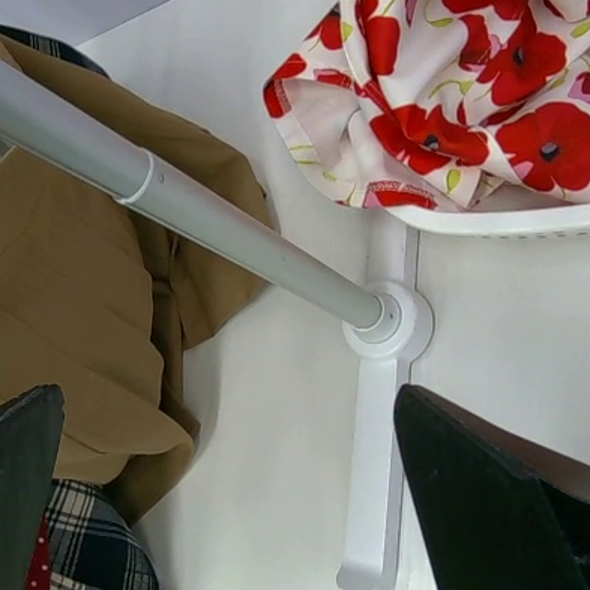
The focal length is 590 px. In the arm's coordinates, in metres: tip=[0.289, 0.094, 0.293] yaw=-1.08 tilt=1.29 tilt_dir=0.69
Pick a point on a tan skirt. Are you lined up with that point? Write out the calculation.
Tan skirt: at (3, 299)
Where the gripper would land if lowered vertically: (490, 479)
Gap right in the picture ≈ -0.181 m
Gap up in the picture ≈ 0.088 m
Picture right, in the arm's axes = (cos(yaw), sin(yaw)) = (cos(-1.08), sin(-1.08)) = (0.471, -0.882)
Picture up, in the arm's axes = (-sin(yaw), cos(yaw)) = (0.882, 0.471)
Move = gap right * picture right + gap up * picture up = -0.181 * (0.471, -0.882) + 0.088 * (0.882, 0.471) = (-0.008, 0.201) m
New position = tip + move = (0.289, 0.094) + (-0.008, 0.201) = (0.281, 0.295) m
Length of the move = sqrt((-0.008)^2 + 0.201^2) = 0.201 m
Lined up (within 0.02 m)? 0.201 >= 0.02, so no
